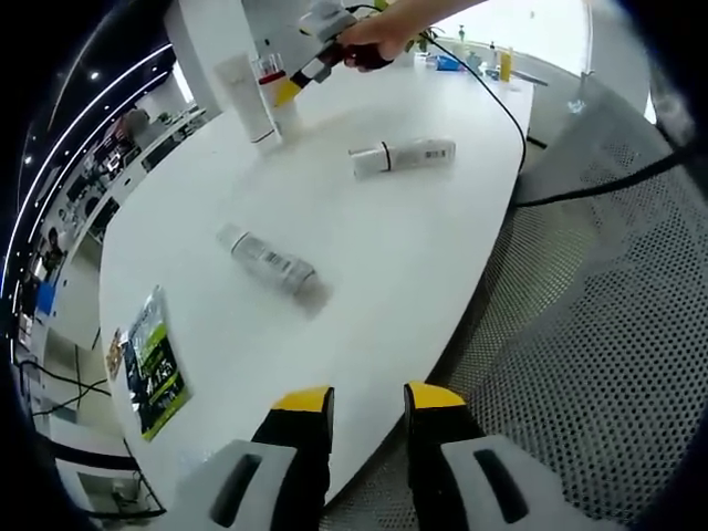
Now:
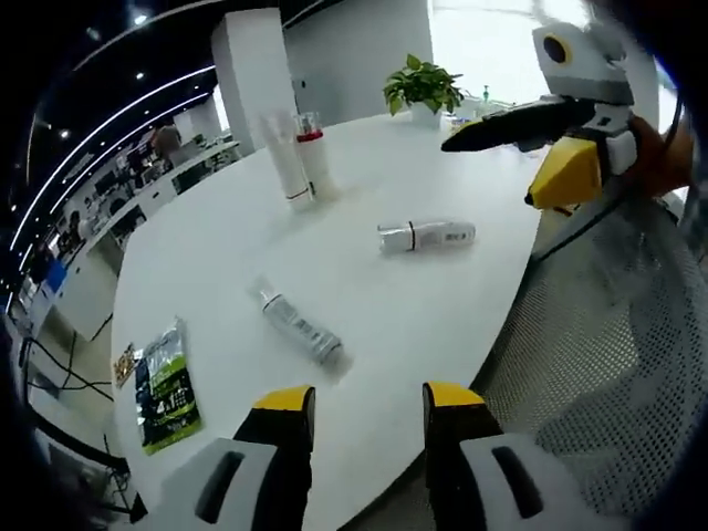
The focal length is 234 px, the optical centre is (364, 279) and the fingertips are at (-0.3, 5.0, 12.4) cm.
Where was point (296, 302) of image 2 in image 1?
[267, 239]
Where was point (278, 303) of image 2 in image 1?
[246, 241]
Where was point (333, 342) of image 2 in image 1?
[306, 270]
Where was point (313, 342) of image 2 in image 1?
[284, 273]
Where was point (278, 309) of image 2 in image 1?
[246, 247]
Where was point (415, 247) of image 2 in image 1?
[391, 167]
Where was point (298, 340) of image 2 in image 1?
[268, 274]
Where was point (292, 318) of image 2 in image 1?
[261, 252]
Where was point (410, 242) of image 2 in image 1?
[386, 163]
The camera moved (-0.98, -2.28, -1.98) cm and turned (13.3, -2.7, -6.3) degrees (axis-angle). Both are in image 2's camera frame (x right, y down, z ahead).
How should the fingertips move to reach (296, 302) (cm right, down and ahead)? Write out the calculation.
In image 1: (267, 239)
Lens distortion: too large to triangulate
Depth by eye ≈ 24.4 cm
Right of the camera ≈ -7.3 cm
Down from the camera ≈ 2.4 cm
Offset = (right, down, depth) − fingertips = (-7.3, 2.4, 24.4) − (-0.3, 5.0, 12.4) = (-7.0, -2.6, 12.0) cm
Between the fingers? no
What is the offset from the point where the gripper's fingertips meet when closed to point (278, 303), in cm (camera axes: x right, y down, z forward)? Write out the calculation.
In image 1: (246, 241)
Lens distortion: too large to triangulate
Depth by eye ≈ 20.7 cm
Right of the camera ≈ -8.0 cm
Down from the camera ≈ 2.2 cm
Offset = (right, down, depth) − fingertips = (-8.0, 2.2, 20.7) − (-0.3, 5.0, 12.4) = (-7.7, -2.8, 8.3) cm
Between the fingers? no
